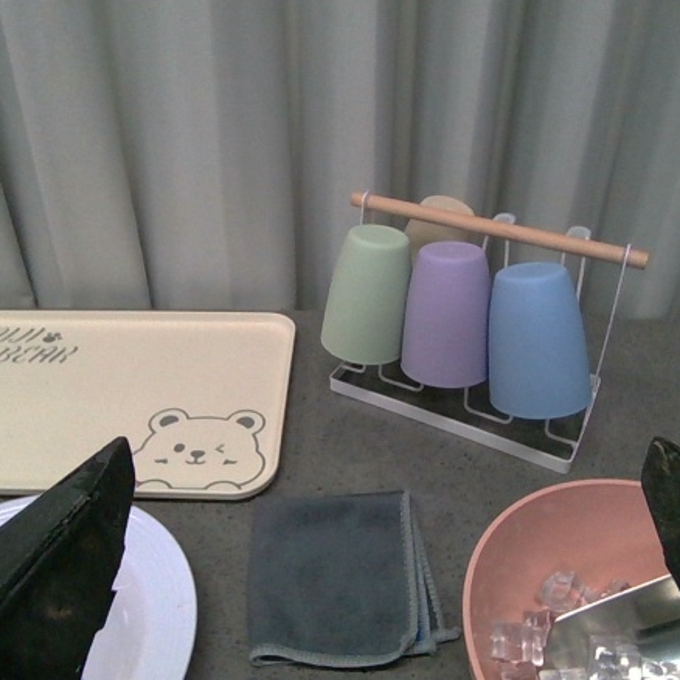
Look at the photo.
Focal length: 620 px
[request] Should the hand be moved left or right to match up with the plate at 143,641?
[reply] left
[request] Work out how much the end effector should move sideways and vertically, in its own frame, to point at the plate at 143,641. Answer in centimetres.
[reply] 11.6 cm left, 27.8 cm down
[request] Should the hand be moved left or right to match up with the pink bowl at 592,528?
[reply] right
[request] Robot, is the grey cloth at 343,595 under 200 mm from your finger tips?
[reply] nope
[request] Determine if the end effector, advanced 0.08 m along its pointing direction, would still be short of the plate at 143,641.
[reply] yep
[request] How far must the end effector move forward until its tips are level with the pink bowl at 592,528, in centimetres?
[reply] roughly 18.3 cm
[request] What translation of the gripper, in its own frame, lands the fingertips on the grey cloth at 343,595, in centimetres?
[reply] 0.3 cm right, 29.2 cm down, 18.2 cm forward
